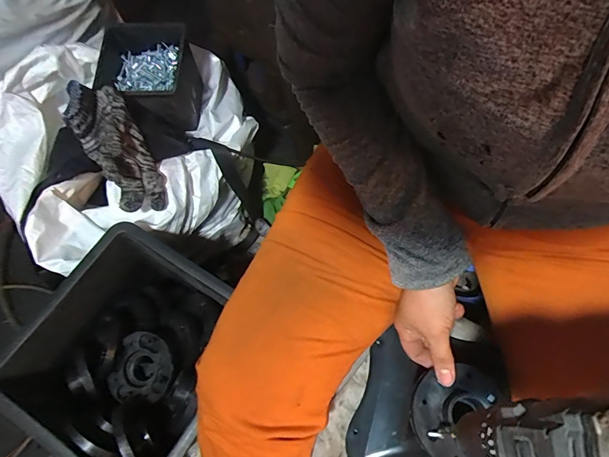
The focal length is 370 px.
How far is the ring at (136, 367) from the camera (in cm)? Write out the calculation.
Endpoints: (146, 331), (146, 400)
Actual size ≈ 9.5 cm
Size in the image = 400 - 331 = 69 px
Distance = focal length · actual size / size in the image = 370 · 9.5 / 69 = 50.9 cm
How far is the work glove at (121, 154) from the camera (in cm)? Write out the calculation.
Endpoints: (74, 80), (160, 210)
Actual size ≈ 22.0 cm
Size in the image = √((160 - 74)² + (210 - 80)²) = 156 px
Distance = focal length · actual size / size in the image = 370 · 22.0 / 156 = 52.2 cm
